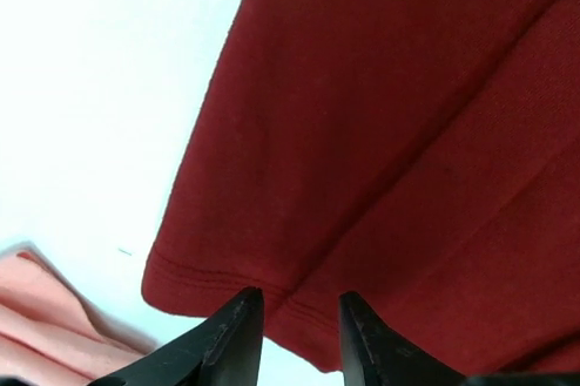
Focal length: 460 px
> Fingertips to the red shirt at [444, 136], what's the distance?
2.6 in
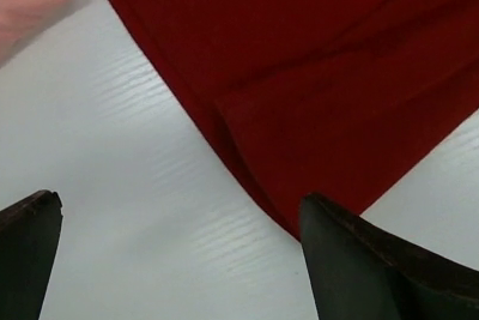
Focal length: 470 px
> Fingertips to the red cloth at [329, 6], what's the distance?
6.0 in
